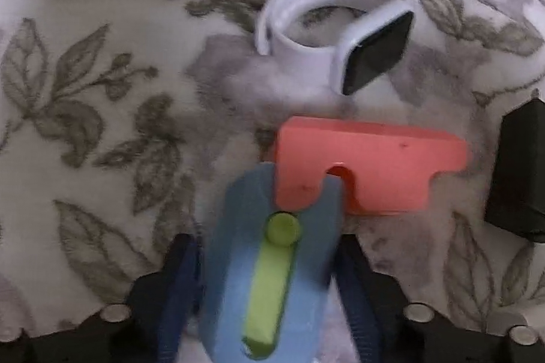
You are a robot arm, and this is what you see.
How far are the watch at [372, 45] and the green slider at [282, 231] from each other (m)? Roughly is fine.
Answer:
0.07 m
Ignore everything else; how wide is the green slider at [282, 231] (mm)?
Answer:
11 mm
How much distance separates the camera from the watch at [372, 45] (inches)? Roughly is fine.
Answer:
5 in
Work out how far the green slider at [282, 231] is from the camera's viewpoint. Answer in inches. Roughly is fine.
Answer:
4 in
